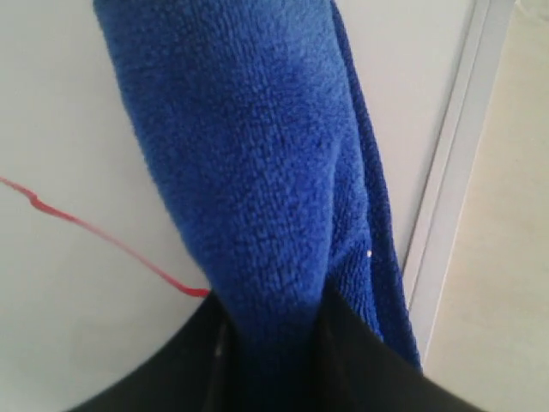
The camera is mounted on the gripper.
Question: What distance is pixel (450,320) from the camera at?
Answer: around 145 millimeters

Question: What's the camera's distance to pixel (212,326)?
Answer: around 80 millimeters

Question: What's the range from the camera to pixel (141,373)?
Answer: around 64 millimeters

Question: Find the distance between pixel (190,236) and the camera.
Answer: around 89 millimeters

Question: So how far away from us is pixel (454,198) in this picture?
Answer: around 148 millimeters

